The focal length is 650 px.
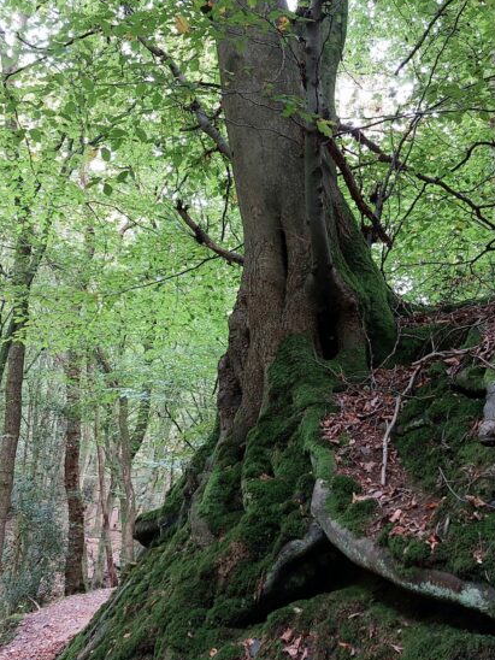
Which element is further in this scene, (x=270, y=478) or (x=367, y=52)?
(x=367, y=52)

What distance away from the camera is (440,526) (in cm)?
370

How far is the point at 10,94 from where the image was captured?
21.2 ft

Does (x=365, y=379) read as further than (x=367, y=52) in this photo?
No

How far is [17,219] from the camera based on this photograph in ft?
44.1

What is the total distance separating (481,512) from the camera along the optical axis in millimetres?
3623

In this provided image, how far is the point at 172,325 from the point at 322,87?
20.0ft

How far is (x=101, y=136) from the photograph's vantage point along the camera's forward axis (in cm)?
531

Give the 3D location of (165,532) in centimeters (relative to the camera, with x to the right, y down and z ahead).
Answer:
(-82, 207, 669)

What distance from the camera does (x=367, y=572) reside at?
4108 mm

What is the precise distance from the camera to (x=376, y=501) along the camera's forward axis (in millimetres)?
4197

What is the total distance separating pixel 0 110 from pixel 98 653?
5.16 meters

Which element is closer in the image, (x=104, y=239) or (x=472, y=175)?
(x=472, y=175)

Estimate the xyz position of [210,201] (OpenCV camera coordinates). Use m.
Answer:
(-0.71, -2.54, 12.93)

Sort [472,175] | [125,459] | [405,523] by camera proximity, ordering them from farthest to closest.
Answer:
[125,459] → [472,175] → [405,523]

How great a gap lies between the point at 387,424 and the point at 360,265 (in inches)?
88.5

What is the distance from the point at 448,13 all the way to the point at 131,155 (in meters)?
5.99

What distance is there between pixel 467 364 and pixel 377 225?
1.87 metres

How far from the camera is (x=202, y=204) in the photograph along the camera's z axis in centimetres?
1317

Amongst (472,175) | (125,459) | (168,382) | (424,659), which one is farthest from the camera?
(125,459)

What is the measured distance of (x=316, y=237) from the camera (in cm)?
595

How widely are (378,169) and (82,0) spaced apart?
256 inches

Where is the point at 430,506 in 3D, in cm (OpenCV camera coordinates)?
(115, 110, 398)
